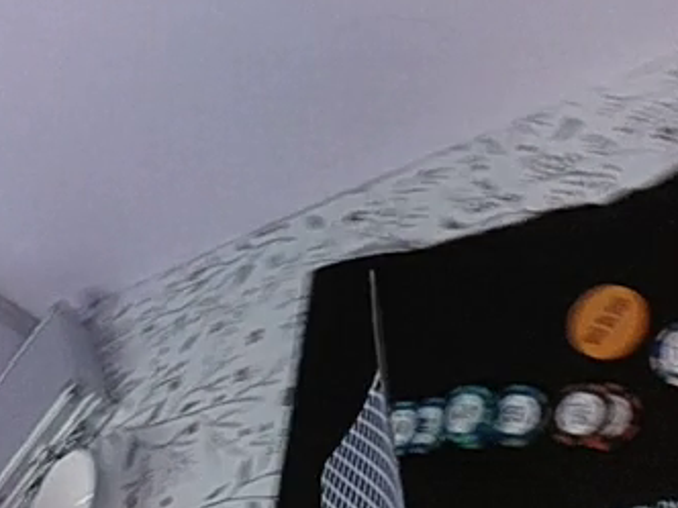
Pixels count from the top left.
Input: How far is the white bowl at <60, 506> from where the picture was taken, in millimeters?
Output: Around 633 millimeters.
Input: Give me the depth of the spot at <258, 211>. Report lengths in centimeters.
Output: I'd estimate 72.9 centimeters.
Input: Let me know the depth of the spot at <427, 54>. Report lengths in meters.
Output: Approximately 0.531 meters.
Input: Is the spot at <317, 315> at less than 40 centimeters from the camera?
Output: no
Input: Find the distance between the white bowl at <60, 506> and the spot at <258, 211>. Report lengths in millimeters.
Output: approx 370 millimeters
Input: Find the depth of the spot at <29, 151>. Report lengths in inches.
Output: Depth: 28.4 inches.
